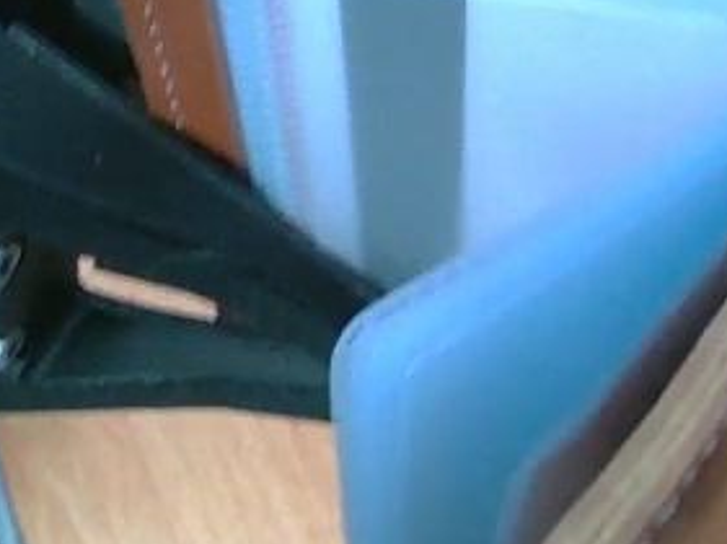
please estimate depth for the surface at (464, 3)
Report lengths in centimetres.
9.2
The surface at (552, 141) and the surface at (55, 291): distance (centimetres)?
8.1
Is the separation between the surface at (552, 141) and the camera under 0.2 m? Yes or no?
yes
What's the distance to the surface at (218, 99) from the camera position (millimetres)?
117
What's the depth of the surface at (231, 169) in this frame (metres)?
0.125
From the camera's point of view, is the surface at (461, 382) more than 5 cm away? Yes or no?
yes
